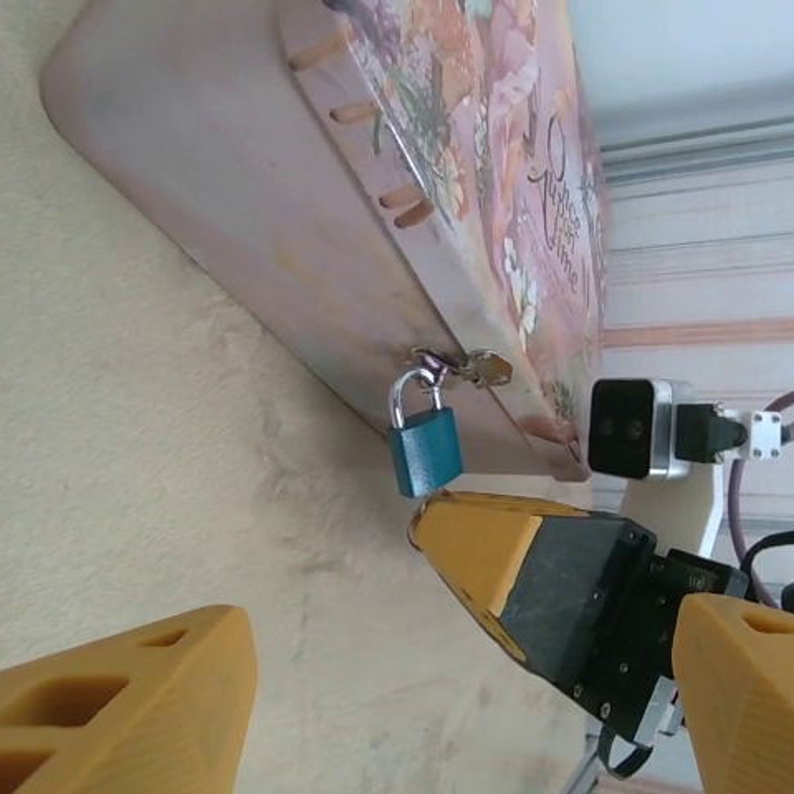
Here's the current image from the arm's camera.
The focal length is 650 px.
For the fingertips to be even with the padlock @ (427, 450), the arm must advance 116 millimeters.
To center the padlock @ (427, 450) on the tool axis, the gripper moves 12 millimeters to the left and 38 millimeters down.
